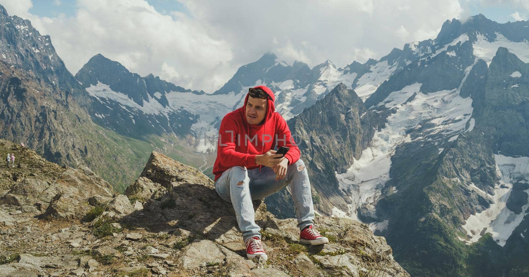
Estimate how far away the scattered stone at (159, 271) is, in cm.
533.2
